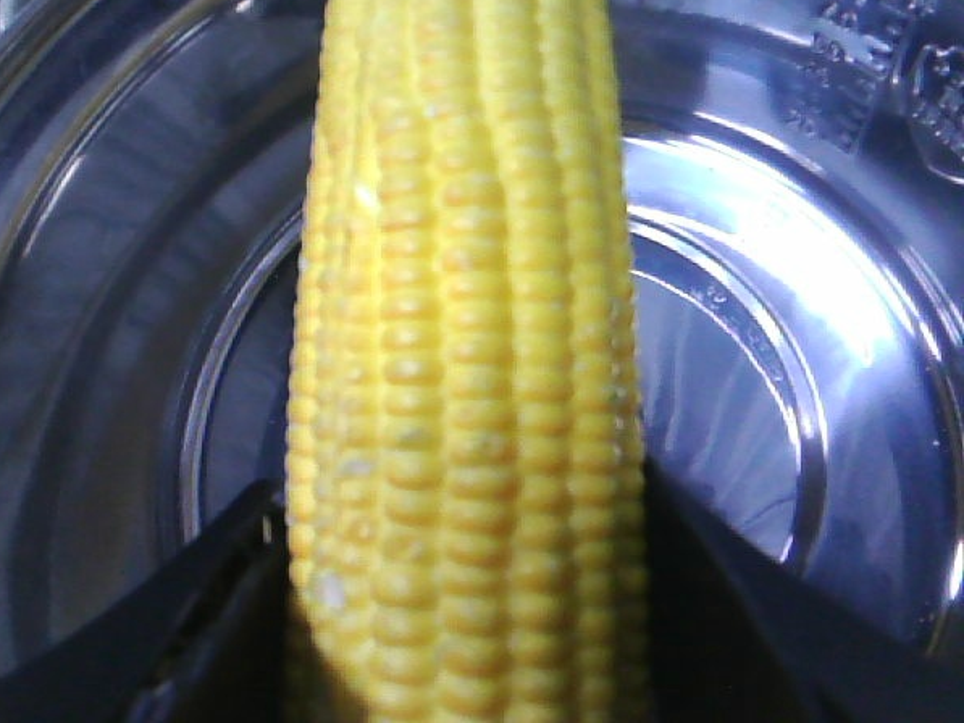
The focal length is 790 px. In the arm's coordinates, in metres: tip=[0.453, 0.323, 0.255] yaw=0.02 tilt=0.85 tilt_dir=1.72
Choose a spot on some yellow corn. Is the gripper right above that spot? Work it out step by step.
Yellow corn: at (465, 318)
Spot straight below the gripper: (462, 535)
Error right in the image ≈ 0.006 m
Error up in the image ≈ 0.015 m
Image right, in the arm's axes = (cos(yaw), sin(yaw)) = (cos(0.02), sin(0.02)) = (1.000, 0.020)
Image up, in the arm's axes = (-sin(yaw), cos(yaw)) = (-0.020, 1.000)
Move = error right × image right + error up × image up = 0.006 × (1.000, 0.020) + 0.015 × (-0.020, 1.000) = (0.006, 0.015) m
Goal = tip + move = (0.453, 0.323) + (0.006, 0.015) = (0.459, 0.338) m
Distance to move = √(0.006² + 0.015²) = 0.016 m
Lined up (within 0.02 m)? 0.016 < 0.02, so yes
